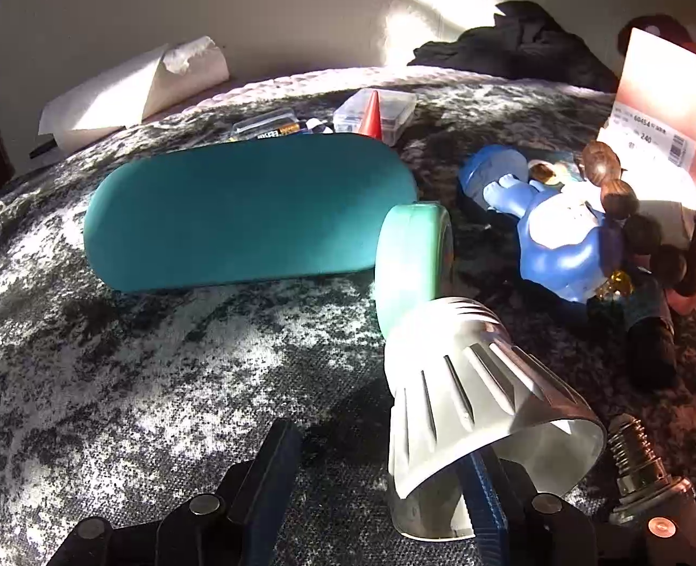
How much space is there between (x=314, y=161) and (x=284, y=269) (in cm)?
4.6

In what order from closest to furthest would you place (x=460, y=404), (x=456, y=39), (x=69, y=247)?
(x=460, y=404) → (x=69, y=247) → (x=456, y=39)

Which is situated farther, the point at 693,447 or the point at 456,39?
the point at 456,39

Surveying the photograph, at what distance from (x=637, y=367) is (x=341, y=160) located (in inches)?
6.06

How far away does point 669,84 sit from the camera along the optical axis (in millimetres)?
175

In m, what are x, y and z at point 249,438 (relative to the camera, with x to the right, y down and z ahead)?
(-0.034, 0.052, 0.122)

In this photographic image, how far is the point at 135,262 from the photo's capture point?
0.16 m

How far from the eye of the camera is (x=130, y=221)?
0.503 ft

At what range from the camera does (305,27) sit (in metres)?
0.51

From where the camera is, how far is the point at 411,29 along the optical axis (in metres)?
0.53

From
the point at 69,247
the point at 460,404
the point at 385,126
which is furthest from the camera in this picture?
the point at 385,126

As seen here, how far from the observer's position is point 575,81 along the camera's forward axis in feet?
1.53

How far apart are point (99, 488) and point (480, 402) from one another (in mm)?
130

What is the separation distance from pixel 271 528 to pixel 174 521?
25 millimetres

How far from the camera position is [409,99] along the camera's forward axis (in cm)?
30.9

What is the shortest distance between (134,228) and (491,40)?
59.1 centimetres

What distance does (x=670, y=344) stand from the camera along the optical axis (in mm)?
125

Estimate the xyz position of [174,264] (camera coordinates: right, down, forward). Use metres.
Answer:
(-0.075, -0.009, 0.157)

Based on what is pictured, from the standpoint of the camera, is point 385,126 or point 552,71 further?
point 552,71

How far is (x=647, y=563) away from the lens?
43 millimetres

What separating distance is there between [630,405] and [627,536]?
0.286 feet

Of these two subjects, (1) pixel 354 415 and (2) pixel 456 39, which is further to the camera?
(2) pixel 456 39

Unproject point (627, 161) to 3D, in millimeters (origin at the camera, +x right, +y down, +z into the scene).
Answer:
(213, -101, 235)
